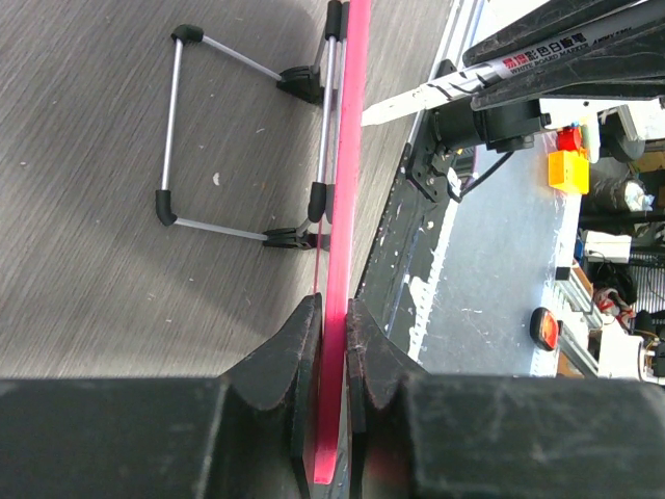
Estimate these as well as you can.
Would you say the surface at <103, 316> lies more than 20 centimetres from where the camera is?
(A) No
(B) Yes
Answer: B
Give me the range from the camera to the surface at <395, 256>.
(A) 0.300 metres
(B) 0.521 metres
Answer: B
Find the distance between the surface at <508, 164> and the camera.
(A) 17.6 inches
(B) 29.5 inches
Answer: B
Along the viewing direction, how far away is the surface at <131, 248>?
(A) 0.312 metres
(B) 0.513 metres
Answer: A
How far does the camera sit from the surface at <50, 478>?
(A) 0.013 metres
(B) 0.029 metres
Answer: B
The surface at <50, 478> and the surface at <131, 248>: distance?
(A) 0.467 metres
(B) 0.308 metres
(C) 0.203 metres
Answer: B
